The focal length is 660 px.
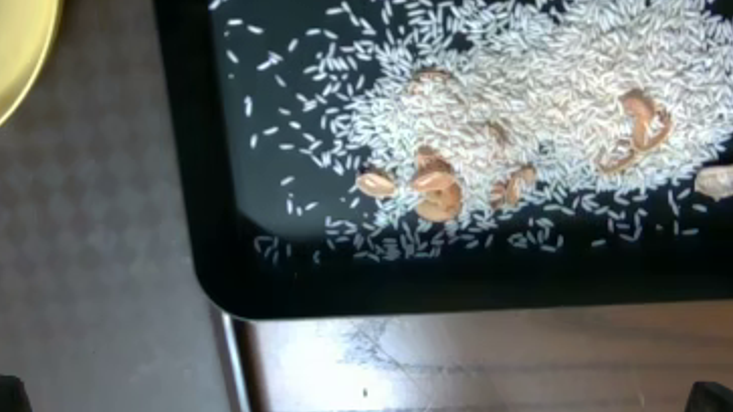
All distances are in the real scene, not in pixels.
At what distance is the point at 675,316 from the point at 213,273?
0.705 feet

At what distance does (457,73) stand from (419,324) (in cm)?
12.1

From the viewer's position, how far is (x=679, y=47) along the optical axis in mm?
273

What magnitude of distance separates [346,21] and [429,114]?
0.176ft

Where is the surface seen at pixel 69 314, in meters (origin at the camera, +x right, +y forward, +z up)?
(-0.150, 0.327, -0.055)

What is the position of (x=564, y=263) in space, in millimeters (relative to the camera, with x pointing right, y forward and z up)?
(90, 302, -26)

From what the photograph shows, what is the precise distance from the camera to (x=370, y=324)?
12.67 inches

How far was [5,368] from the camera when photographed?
1.108ft

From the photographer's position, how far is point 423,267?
30.7 centimetres

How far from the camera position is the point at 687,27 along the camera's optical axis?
272 mm

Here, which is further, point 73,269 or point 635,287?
point 73,269

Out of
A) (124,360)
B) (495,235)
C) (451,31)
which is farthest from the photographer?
(124,360)

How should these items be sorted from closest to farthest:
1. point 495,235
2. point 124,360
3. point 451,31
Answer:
point 451,31 < point 495,235 < point 124,360

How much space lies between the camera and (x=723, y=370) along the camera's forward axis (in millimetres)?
316

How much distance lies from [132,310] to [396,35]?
0.185 m

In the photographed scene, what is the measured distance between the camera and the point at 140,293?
1.053ft

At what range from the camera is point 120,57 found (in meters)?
0.291

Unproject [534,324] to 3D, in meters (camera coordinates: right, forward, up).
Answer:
(0.080, 0.316, -0.056)

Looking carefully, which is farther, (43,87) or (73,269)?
(73,269)

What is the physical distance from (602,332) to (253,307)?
16.5 cm

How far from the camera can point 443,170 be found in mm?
291

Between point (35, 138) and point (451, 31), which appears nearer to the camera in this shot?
point (451, 31)

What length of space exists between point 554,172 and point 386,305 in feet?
0.309
